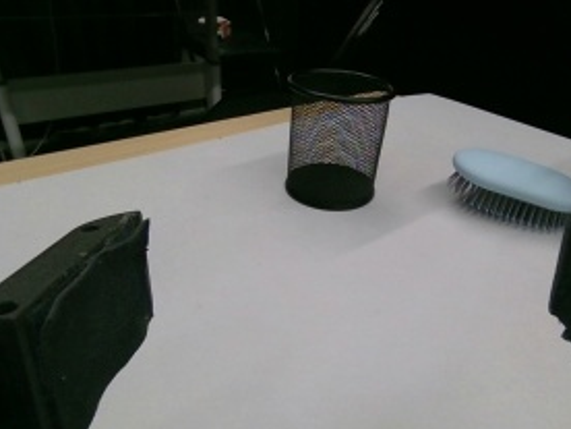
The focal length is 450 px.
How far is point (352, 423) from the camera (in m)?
0.219
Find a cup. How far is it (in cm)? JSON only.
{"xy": [340, 98], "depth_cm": 33.2}
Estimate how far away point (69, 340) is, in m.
0.068
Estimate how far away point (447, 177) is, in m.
0.470
